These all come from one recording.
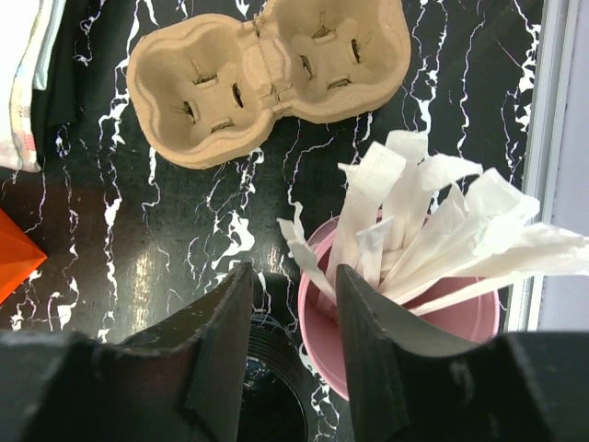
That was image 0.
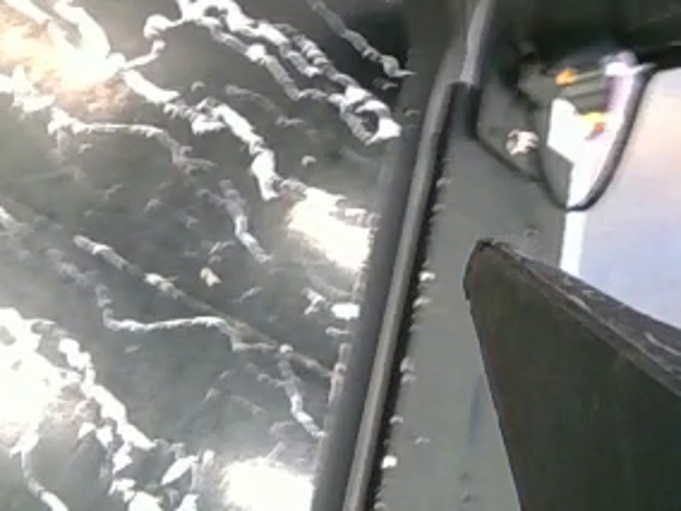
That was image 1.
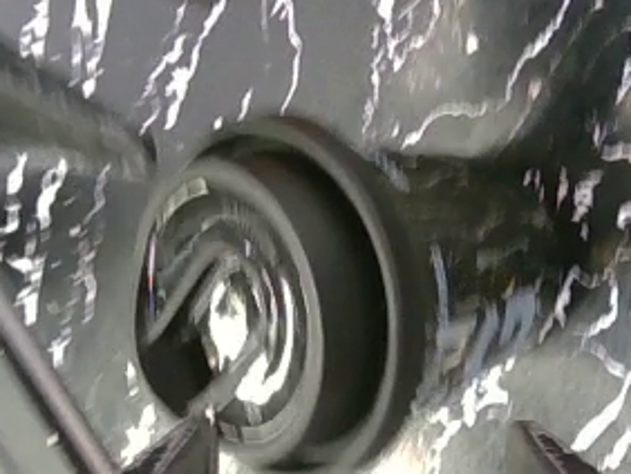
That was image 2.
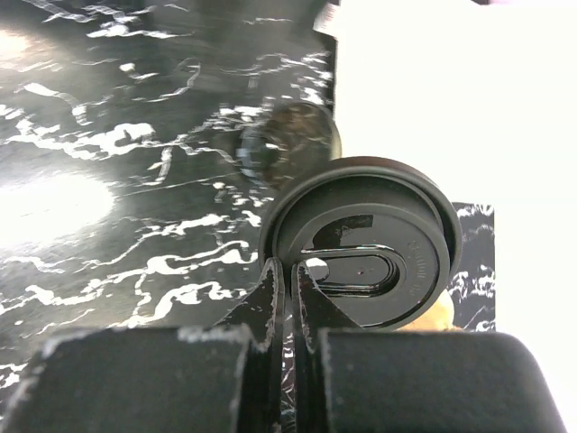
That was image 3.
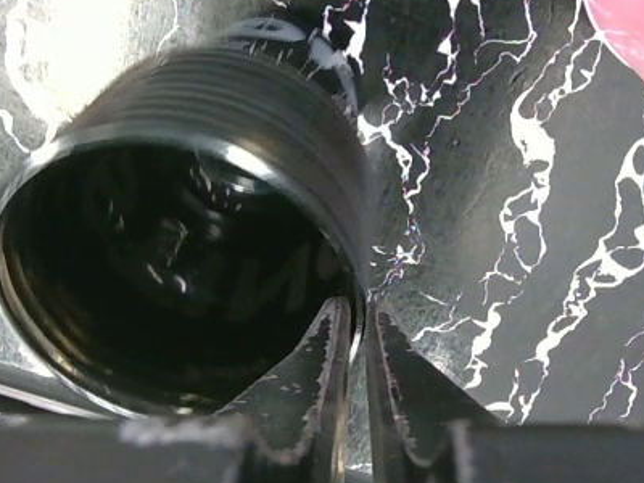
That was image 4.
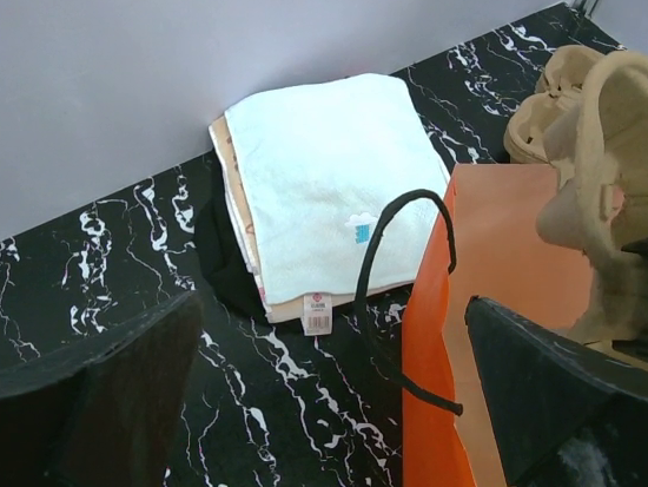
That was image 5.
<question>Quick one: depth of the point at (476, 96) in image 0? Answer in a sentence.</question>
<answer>The point at (476, 96) in image 0 is at a depth of 0.334 m.</answer>
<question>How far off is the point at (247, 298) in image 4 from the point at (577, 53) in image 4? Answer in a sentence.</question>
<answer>The actual distance between the point at (577, 53) in image 4 and the point at (247, 298) in image 4 is close to 0.164 m.</answer>
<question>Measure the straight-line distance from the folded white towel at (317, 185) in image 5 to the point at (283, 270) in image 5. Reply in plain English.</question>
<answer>Straight-line distance, the folded white towel at (317, 185) in image 5 to the point at (283, 270) in image 5: 0.110 m.</answer>
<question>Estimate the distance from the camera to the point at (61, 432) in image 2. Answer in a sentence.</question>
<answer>The distance from the camera to the point at (61, 432) in image 2 comes out to 0.500 m.</answer>
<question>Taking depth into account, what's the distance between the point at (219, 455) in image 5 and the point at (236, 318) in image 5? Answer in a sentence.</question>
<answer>The distance of the point at (219, 455) in image 5 from the point at (236, 318) in image 5 is about 0.138 m.</answer>
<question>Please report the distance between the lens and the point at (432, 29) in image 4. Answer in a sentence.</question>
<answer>Looking through the camera, the point at (432, 29) in image 4 is about 0.250 m away.</answer>
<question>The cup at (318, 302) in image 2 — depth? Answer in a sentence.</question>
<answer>The z-distance from the camera to the cup at (318, 302) in image 2 is 0.180 m.</answer>
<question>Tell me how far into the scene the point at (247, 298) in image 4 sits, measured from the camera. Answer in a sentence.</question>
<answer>The point at (247, 298) in image 4 lies at roughly 0.202 m from the camera.</answer>
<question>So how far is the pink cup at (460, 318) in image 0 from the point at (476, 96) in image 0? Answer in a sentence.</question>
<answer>The distance from the pink cup at (460, 318) in image 0 to the point at (476, 96) in image 0 is 0.225 m.</answer>
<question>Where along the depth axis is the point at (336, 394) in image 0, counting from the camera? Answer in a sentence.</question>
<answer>The estimated depth of the point at (336, 394) in image 0 from the camera is 0.344 m.</answer>
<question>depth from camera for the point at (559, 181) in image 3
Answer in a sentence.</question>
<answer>Along the camera's viewing axis, the point at (559, 181) in image 3 is 0.485 m out.</answer>
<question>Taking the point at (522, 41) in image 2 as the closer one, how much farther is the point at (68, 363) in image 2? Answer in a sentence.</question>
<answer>Compared with the point at (522, 41) in image 2, the point at (68, 363) in image 2 is farther from the lens by 0.221 m.</answer>
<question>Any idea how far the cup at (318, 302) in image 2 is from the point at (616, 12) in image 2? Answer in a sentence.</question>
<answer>The segment joining the cup at (318, 302) in image 2 and the point at (616, 12) in image 2 has a length of 0.124 m.</answer>
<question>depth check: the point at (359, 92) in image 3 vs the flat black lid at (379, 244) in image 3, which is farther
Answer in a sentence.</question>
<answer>As for the point at (359, 92) in image 3 and the flat black lid at (379, 244) in image 3, the farther away is the point at (359, 92) in image 3.</answer>
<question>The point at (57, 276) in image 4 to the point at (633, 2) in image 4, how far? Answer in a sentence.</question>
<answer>From the point at (57, 276) in image 4 to the point at (633, 2) in image 4 it is 0.181 m.</answer>
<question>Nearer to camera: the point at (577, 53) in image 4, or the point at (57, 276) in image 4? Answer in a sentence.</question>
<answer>Of the point at (577, 53) in image 4 and the point at (57, 276) in image 4, the one in front from the camera's view is the point at (57, 276) in image 4.</answer>
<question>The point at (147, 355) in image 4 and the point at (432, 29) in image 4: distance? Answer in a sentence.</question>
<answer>The distance from the point at (147, 355) in image 4 to the point at (432, 29) in image 4 is 0.165 m.</answer>
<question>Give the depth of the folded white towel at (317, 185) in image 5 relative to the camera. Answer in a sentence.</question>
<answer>The depth at the folded white towel at (317, 185) in image 5 is 0.538 m.</answer>
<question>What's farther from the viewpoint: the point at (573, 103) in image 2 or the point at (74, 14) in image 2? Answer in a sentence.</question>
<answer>Of the point at (573, 103) in image 2 and the point at (74, 14) in image 2, the camera is farther from the point at (74, 14) in image 2.</answer>
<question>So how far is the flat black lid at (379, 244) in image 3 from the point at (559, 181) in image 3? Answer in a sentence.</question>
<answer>The distance separating the flat black lid at (379, 244) in image 3 and the point at (559, 181) in image 3 is roughly 0.485 m.</answer>
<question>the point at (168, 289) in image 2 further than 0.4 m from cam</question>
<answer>No.</answer>
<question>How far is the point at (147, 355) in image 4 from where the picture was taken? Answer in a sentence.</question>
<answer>The point at (147, 355) in image 4 lies at roughly 0.181 m from the camera.</answer>
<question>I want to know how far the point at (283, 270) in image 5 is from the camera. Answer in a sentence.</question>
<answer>The distance between the lens and the point at (283, 270) in image 5 is 0.498 m.</answer>
